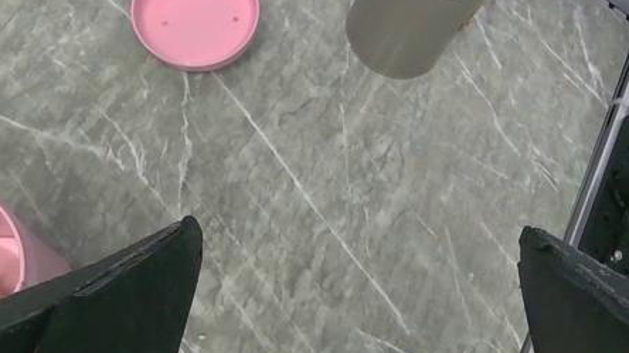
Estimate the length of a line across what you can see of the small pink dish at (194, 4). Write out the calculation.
True size ~ 11.2 cm
Edge pixels: (131, 13), (258, 13)
Apparent size = 258 - 131 = 127 px
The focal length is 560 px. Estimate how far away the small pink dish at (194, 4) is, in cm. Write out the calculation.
Depth = focal length * true size / apparent size = 560 * 11.2 / 127 = 49.4 cm
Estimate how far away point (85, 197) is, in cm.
44.3
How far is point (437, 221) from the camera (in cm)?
53.5
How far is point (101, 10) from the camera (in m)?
0.501
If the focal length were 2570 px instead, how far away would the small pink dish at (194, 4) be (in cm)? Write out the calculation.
Depth = focal length * true size / apparent size = 2570 * 11.2 / 127 = 226.6 cm
